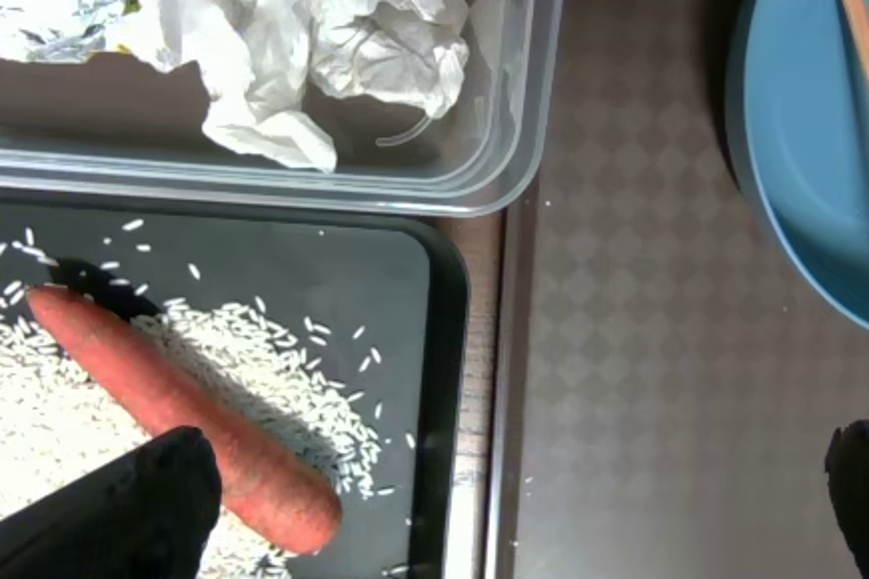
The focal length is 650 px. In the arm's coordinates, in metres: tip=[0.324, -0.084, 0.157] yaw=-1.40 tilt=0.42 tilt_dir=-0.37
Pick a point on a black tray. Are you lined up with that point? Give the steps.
Black tray: pixel (356, 270)
Spot straight below the gripper: (421, 276)
Gap right in the picture ≈ -0.025 m
Gap up in the picture ≈ 0.002 m
Picture right, in the arm's axes = (cos(yaw), sin(yaw)) = (cos(-1.40), sin(-1.40)) = (0.170, -0.985)
Picture up, in the arm's axes = (-sin(yaw), cos(yaw)) = (0.985, 0.170)
Move = gap right × picture right + gap up × picture up = -0.025 × (0.170, -0.985) + 0.002 × (0.985, 0.170) = (-0.002, 0.025) m
New position = tip + move = (0.324, -0.084) + (-0.002, 0.025) = (0.322, -0.059) m
Length of the move = √((-0.002)² + 0.025²) = 0.025 m
Lined up (within 0.02 m)? 0.025 ≥ 0.02, so no
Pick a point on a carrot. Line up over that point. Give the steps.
Carrot: pixel (276, 490)
Spot straight below the gripper: (421, 276)
Gap right in the picture ≈ -0.054 m
Gap up in the picture ≈ -0.070 m
Picture right, in the arm's axes = (cos(yaw), sin(yaw)) = (cos(-1.40), sin(-1.40)) = (0.170, -0.985)
Picture up, in the arm's axes = (-sin(yaw), cos(yaw)) = (0.985, 0.170)
Move = gap right × picture right + gap up × picture up = -0.054 × (0.170, -0.985) + (-0.070) × (0.985, 0.170) = (-0.078, 0.041) m
New position = tip + move = (0.324, -0.084) + (-0.078, 0.041) = (0.246, -0.043) m
Length of the move = √((-0.078)² + 0.041²) = 0.088 m
Lined up before moving (within 0.02 m)? 0.088 ≥ 0.02, so no
